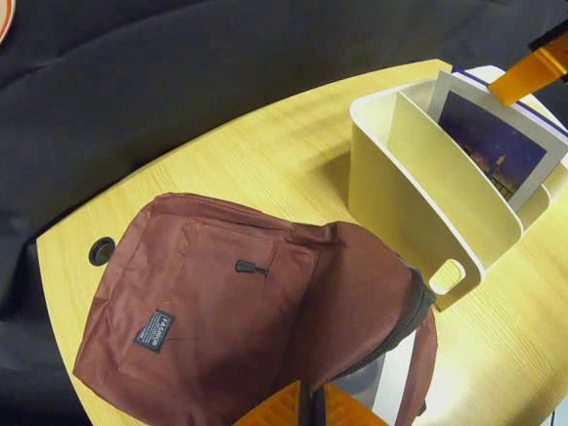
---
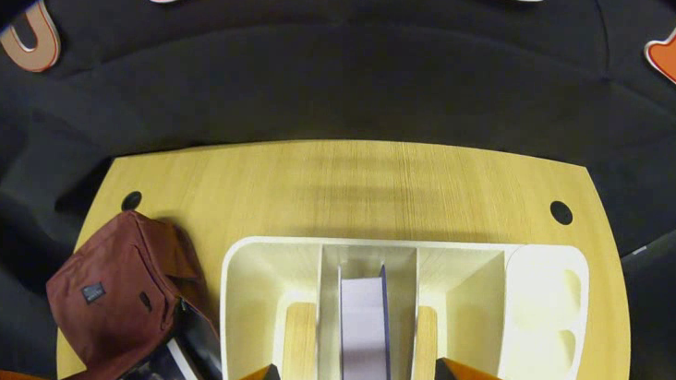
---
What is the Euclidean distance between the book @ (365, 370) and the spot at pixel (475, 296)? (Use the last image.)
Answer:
They're about 0.191 meters apart.
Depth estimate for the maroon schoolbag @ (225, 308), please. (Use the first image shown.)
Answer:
That's 0.313 meters.
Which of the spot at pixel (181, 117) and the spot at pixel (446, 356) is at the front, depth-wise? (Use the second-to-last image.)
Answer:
That's the spot at pixel (446, 356).
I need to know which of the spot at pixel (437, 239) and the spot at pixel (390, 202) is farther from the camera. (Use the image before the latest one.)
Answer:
My answer is the spot at pixel (390, 202).
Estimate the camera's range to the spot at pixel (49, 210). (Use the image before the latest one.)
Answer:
Approximately 0.429 meters.
